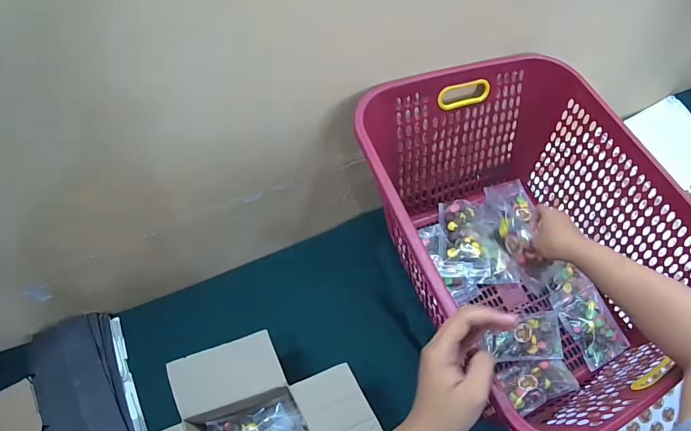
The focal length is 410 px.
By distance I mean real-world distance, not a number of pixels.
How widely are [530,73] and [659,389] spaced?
573mm

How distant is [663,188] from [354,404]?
58.0 centimetres

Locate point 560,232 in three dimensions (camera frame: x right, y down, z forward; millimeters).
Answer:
(278, 26, 482)

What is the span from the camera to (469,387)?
29.7 cm

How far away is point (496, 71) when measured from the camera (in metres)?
0.65

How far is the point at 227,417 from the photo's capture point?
63.4 centimetres

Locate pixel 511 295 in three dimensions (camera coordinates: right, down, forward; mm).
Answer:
(303, 153, 707)

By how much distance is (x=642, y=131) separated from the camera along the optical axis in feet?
3.09

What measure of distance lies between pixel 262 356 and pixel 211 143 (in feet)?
1.14

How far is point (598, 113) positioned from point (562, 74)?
0.322 feet

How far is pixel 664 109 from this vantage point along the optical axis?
0.96 meters

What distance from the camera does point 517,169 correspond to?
0.83 m

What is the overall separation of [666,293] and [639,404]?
4.76 inches

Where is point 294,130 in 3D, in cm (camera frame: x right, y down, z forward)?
(-8.7, -14.0, 67.0)

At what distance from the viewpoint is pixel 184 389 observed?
1.962ft

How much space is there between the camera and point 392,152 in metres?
0.68

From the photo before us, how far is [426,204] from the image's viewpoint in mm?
817

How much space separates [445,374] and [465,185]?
22.82 inches
